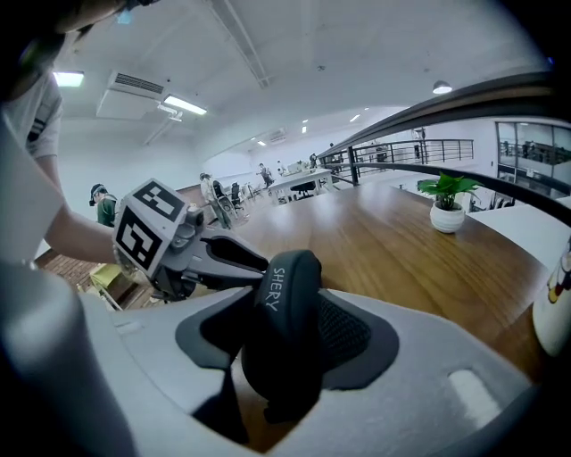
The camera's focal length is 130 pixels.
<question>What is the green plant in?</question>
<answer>The green plant is in a small white pot.</answer>
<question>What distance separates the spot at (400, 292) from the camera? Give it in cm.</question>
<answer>Approx. 11.5 cm.</answer>
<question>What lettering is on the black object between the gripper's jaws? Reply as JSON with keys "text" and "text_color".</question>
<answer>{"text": "SHERY", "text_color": "white"}</answer>
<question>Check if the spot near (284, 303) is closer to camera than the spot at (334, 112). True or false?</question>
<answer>True.</answer>
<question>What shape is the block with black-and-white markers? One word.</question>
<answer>Cube</answer>
